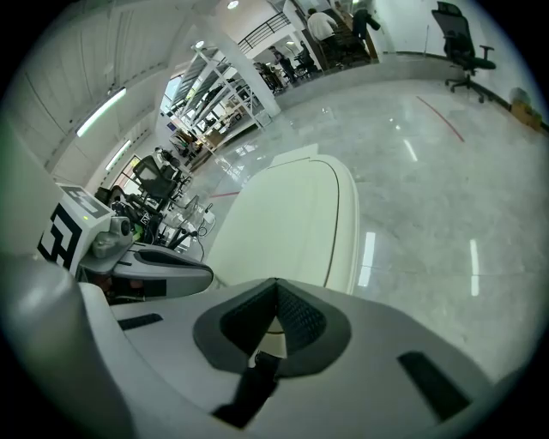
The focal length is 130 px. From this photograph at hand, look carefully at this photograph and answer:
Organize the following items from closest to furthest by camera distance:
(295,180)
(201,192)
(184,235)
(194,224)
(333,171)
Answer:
1. (333,171)
2. (295,180)
3. (184,235)
4. (194,224)
5. (201,192)

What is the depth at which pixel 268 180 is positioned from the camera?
0.226 m

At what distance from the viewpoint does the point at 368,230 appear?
1.449 ft

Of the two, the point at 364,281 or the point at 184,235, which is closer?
the point at 364,281

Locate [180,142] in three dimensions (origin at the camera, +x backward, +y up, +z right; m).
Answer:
(-4.588, 3.324, -4.346)

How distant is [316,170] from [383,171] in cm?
59.9

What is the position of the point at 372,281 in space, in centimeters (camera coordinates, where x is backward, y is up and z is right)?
(-35.0, -22.0, 32.2)

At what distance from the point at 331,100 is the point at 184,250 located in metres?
2.588

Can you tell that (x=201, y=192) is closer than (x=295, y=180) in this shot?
No

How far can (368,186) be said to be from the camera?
0.525 meters

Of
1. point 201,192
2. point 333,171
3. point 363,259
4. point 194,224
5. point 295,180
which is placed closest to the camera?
point 333,171

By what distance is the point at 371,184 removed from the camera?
0.521 meters

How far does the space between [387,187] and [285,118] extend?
1.967 metres

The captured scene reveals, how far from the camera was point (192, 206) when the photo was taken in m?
1.778

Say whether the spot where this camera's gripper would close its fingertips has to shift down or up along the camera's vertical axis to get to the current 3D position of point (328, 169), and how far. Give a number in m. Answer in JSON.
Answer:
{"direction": "up", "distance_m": 0.117}

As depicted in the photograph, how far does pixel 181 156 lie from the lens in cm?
491.1

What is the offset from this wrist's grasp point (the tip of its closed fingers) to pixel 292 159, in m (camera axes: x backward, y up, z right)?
(-0.115, 0.155, 0.036)

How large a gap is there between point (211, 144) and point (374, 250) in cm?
391.4

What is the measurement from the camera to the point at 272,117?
7.380ft

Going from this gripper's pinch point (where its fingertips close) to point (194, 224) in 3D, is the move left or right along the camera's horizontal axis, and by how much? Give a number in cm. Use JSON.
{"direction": "left", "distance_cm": 96.5}

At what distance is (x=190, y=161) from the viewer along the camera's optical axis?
523.5 cm

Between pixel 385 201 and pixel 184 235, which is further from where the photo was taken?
pixel 184 235

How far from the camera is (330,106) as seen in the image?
1233mm

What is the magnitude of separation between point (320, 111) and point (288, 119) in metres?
0.541

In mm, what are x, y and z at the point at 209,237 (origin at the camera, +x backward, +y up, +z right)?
(-1043, -181, -582)

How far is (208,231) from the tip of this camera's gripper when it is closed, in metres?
1.175

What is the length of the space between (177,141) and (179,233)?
5858mm
